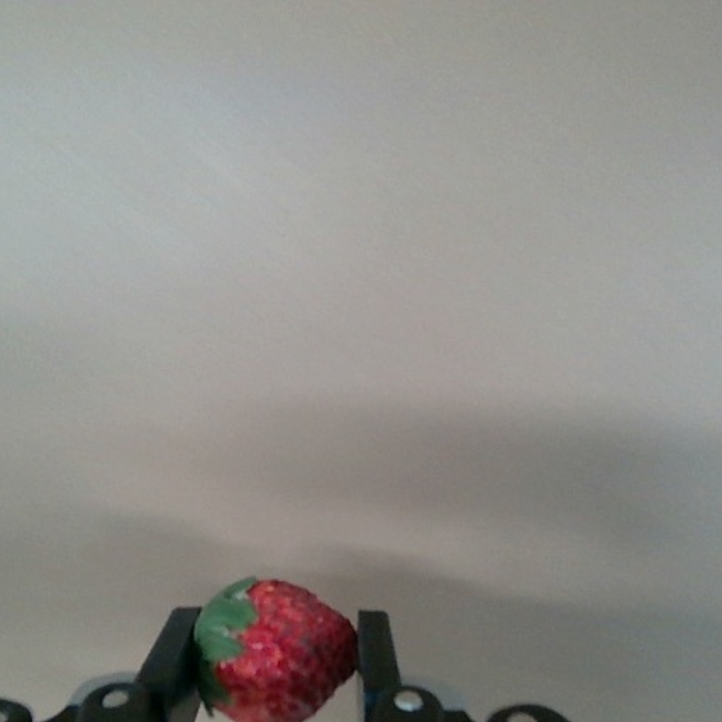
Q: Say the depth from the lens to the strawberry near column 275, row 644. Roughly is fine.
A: About 14 cm
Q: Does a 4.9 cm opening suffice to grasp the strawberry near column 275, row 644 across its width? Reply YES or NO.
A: YES
